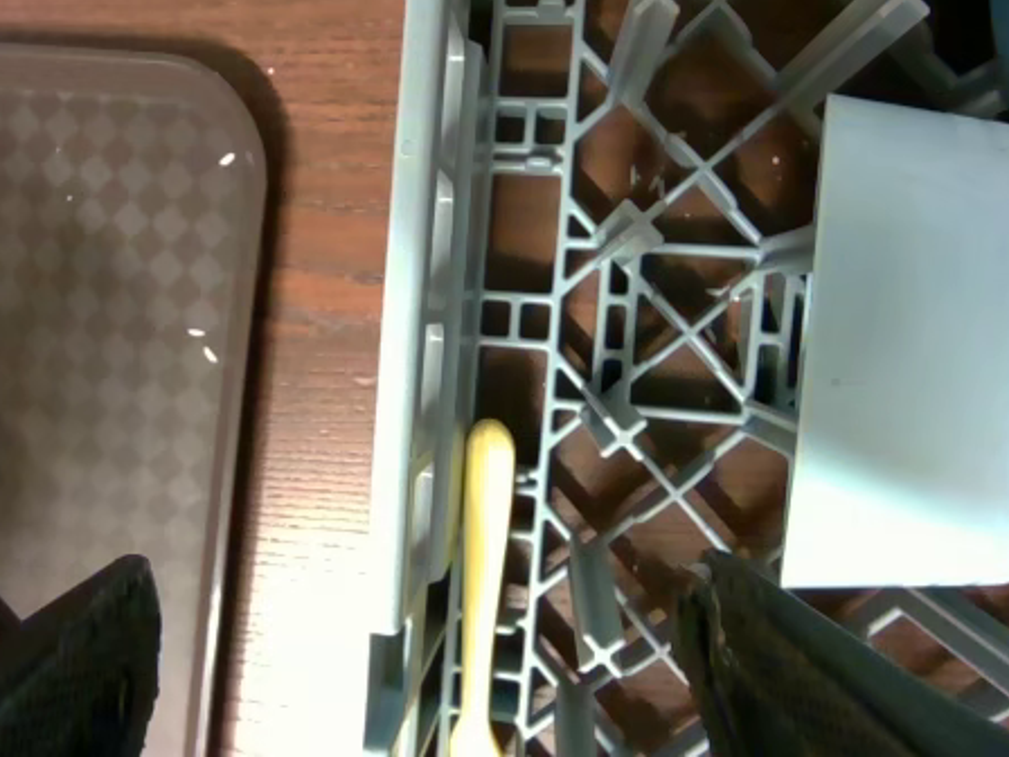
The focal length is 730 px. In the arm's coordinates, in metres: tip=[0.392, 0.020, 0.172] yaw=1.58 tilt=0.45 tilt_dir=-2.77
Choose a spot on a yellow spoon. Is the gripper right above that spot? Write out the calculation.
Yellow spoon: at (489, 442)
Spot straight below the gripper: (489, 451)
Gap right in the image ≈ 0.000 m
Gap up in the image ≈ 0.003 m
Image right, in the arm's axes = (cos(yaw), sin(yaw)) = (cos(1.58), sin(1.58)) = (-0.009, 1.000)
Image up, in the arm's axes = (-sin(yaw), cos(yaw)) = (-1.000, -0.009)
Move = gap right · image right + gap up · image up = 0.000 · (-0.009, 1.000) + 0.003 · (-1.000, -0.009) = (-0.003, 0.000) m
Target = tip + move = (0.392, 0.020) + (-0.003, 0.000) = (0.389, 0.020) m
Length of the move = √((-0.003)² + 0.000²) = 0.003 m
Lined up (within 0.02 m)? 0.003 < 0.02, so yes
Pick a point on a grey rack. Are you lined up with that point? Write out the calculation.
Grey rack: at (474, 140)
Spot straight below the gripper: (489, 451)
Gap right in the image ≈ -0.004 m
Gap up in the image ≈ 0.097 m
Image right, in the arm's axes = (cos(yaw), sin(yaw)) = (cos(1.58), sin(1.58)) = (-0.009, 1.000)
Image up, in the arm's axes = (-sin(yaw), cos(yaw)) = (-1.000, -0.009)
Move = gap right · image right + gap up · image up = -0.004 · (-0.009, 1.000) + 0.097 · (-1.000, -0.009) = (-0.097, -0.005) m
Target = tip + move = (0.392, 0.020) + (-0.097, -0.005) = (0.295, 0.015) m
Length of the move = √((-0.097)² + (-0.005)²) = 0.097 m
Lined up (within 0.02 m)? 0.097 ≥ 0.02, so no
